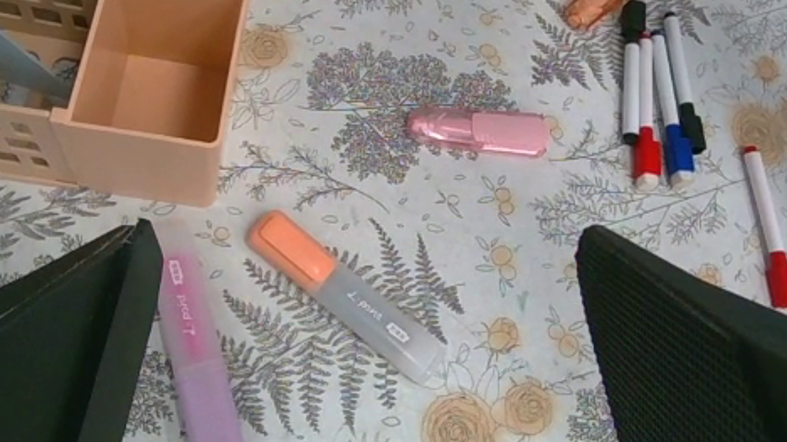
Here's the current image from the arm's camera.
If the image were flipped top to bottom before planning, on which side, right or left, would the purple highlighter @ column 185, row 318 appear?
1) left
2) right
1) left
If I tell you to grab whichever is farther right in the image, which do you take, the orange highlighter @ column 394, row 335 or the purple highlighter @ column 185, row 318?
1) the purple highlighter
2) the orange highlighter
2) the orange highlighter
